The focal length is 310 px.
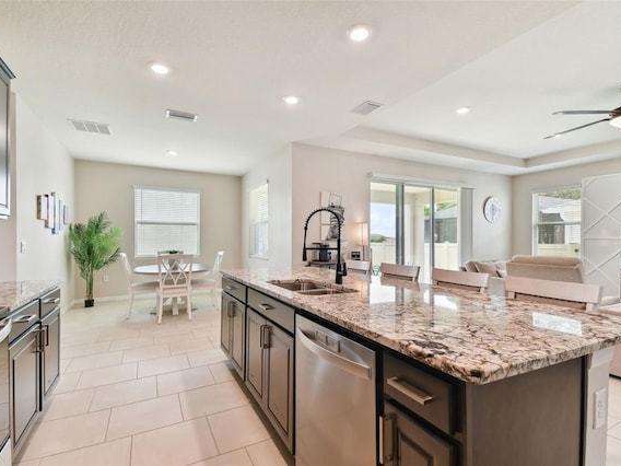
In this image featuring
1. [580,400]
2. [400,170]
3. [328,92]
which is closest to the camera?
[580,400]

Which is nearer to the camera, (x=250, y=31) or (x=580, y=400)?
(x=580, y=400)

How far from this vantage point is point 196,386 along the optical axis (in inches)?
99.0

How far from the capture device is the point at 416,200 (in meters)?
6.17

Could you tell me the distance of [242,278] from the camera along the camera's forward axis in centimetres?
242

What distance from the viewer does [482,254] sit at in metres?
6.77

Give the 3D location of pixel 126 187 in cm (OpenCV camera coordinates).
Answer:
(-351, -86, 586)

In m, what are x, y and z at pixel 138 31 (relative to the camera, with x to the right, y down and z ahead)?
(-1.15, -1.34, 2.05)

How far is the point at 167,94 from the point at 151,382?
2.61 meters

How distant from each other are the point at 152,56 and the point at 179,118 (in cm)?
127

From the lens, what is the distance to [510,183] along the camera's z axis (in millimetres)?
7257

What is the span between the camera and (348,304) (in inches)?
56.5

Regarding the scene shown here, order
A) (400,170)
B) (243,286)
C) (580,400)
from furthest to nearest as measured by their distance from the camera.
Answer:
(400,170) > (243,286) > (580,400)

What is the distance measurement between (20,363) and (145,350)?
173cm

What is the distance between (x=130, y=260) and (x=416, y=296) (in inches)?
231

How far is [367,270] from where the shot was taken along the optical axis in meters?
2.97

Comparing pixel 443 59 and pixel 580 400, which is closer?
pixel 580 400

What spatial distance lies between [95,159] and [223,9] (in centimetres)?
484

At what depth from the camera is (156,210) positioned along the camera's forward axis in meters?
6.15

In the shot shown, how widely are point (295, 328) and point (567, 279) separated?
3.03m

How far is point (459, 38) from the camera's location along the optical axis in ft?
7.10

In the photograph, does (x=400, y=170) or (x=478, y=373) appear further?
(x=400, y=170)

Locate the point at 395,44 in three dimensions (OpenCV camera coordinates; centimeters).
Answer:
(59, -133, 223)
